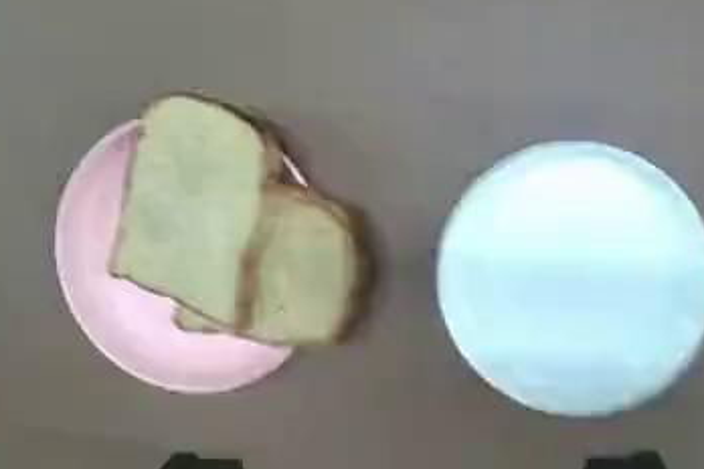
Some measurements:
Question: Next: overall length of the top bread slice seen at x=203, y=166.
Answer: around 137 millimetres

